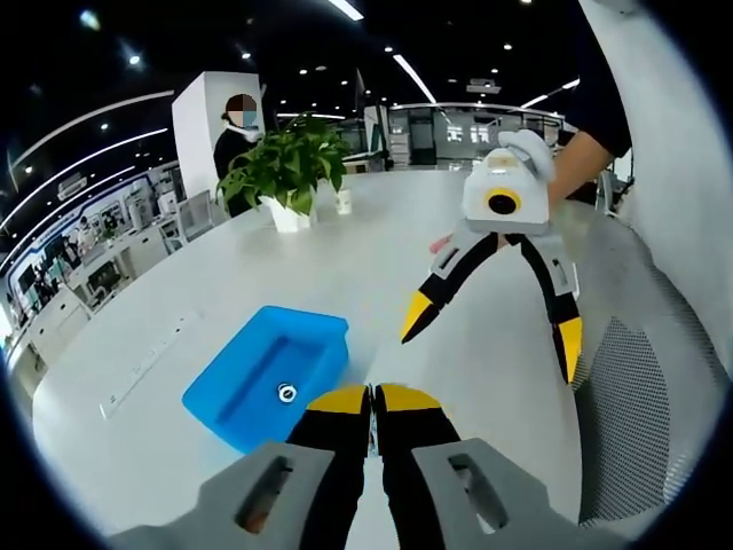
camera proximity the potted plant at pixel (x=288, y=172) vs the surface at (x=402, y=191) - the potted plant at pixel (x=288, y=172)
camera-to-surface at (x=246, y=92) distance - 235cm
the potted plant at pixel (x=288, y=172) to the surface at (x=490, y=353) straight line - 57cm
